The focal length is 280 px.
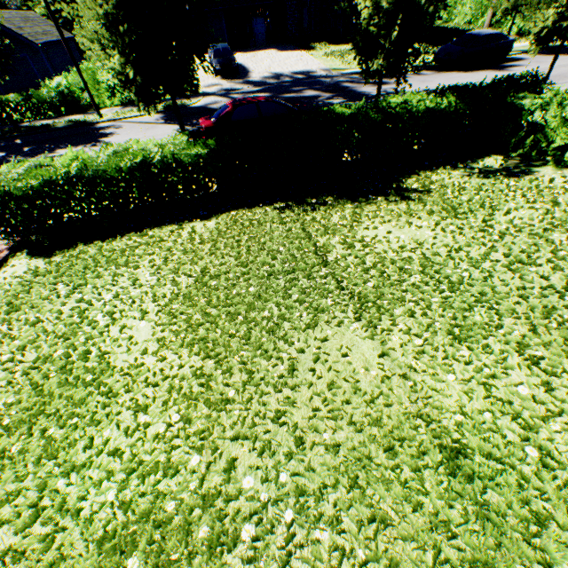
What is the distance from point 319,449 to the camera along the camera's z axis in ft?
8.58

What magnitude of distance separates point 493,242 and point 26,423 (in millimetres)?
7524

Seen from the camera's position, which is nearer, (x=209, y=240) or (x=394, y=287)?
(x=394, y=287)

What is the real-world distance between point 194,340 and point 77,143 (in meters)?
15.7

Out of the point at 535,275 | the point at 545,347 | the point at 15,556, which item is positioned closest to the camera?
the point at 15,556

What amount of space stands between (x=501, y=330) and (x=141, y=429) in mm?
4348

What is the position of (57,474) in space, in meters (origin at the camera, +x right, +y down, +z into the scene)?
(-2.28, 1.92, 2.86)

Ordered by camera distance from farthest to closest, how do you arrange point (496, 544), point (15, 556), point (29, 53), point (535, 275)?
point (29, 53), point (535, 275), point (15, 556), point (496, 544)

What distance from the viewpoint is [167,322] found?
441 centimetres

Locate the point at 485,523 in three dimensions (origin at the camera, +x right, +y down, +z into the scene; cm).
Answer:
(139, 164, 195)

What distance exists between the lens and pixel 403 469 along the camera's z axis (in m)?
2.33

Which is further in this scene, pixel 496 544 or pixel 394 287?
pixel 394 287

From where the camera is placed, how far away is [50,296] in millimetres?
5395

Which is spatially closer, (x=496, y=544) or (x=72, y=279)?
(x=496, y=544)

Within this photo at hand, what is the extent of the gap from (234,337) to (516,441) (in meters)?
3.21

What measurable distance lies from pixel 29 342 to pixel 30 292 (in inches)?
73.0

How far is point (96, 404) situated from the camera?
139 inches

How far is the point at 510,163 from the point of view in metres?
8.02

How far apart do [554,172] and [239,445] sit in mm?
9592

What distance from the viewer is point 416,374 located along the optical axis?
3152mm

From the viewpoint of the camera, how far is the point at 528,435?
2.42 metres

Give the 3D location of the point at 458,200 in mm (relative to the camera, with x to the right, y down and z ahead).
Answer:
(3996, -1922, 6508)

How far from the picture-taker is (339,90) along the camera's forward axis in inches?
675
